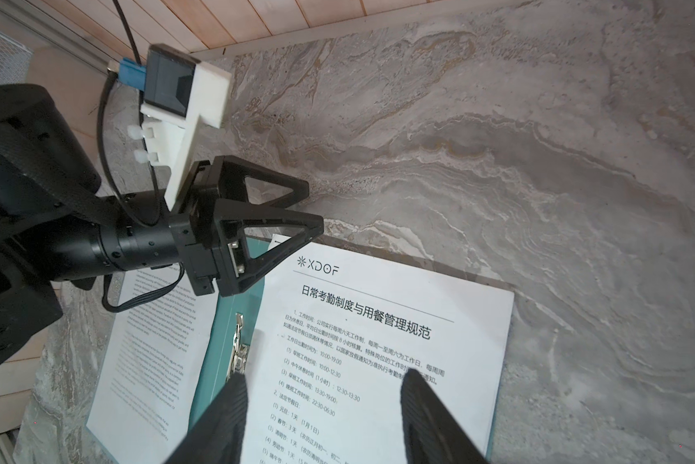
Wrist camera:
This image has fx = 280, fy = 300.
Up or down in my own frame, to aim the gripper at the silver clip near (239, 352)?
down
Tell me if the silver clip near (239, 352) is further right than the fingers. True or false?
false
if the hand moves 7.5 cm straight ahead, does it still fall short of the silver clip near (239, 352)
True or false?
true
